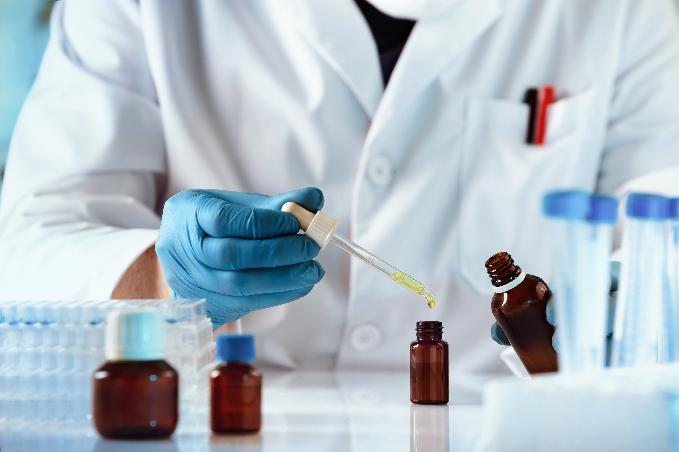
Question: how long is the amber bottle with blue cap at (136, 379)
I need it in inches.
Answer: approx. 2.7 inches

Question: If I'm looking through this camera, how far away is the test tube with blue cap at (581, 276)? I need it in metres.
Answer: approx. 0.427 metres

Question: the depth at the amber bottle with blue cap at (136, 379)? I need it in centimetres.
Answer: approx. 43.2 centimetres

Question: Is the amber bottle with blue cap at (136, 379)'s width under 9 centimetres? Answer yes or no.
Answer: yes

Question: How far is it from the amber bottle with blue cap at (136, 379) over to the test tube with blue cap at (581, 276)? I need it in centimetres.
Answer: approx. 24.2 centimetres

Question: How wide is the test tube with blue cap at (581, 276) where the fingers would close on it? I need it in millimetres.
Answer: approx. 28 millimetres

